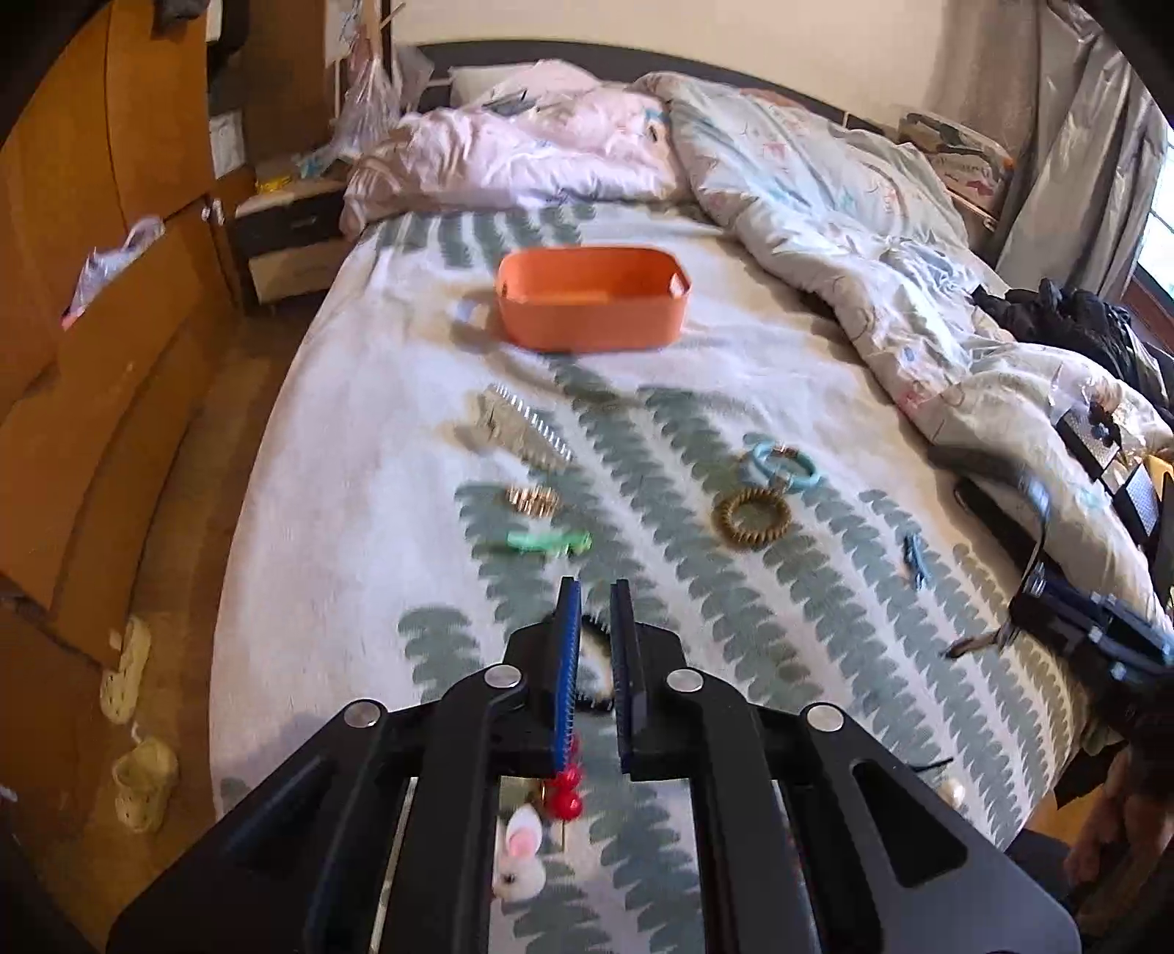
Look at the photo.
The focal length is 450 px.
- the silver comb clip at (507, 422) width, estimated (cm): 3.8
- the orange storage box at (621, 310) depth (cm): 41.8
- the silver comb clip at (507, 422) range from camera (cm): 35.6
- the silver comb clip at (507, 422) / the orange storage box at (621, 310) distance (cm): 16.5
